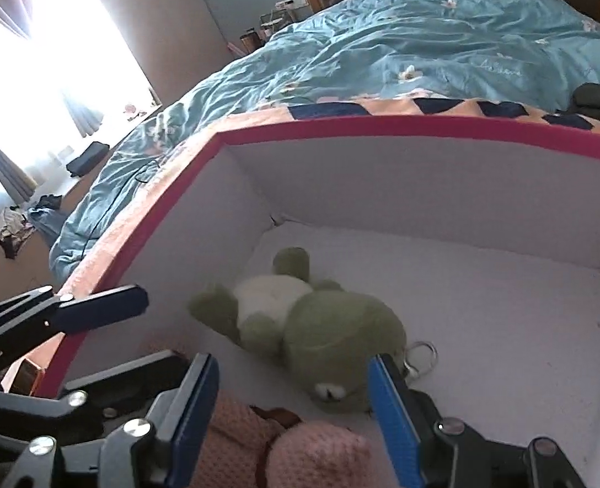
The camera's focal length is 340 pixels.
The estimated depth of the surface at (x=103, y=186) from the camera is 91 centimetres.
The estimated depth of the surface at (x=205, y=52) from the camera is 226 centimetres.
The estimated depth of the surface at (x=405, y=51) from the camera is 70 centimetres.
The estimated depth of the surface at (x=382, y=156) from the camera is 20 centimetres.
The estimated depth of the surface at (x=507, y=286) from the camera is 19 centimetres.
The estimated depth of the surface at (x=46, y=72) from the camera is 152 centimetres.
